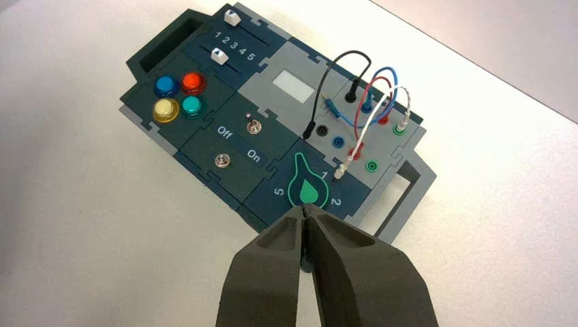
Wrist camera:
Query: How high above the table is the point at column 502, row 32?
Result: About 4.5 cm.
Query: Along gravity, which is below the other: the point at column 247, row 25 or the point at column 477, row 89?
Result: The point at column 477, row 89.
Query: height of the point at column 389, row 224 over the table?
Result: About 8.6 cm.
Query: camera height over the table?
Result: About 39.0 cm.
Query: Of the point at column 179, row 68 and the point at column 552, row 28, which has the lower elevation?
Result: The point at column 552, row 28.
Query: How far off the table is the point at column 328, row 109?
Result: About 8.6 cm.
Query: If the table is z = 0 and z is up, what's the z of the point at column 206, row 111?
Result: About 8.6 cm.
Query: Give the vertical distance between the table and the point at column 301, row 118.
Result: About 8.6 cm.
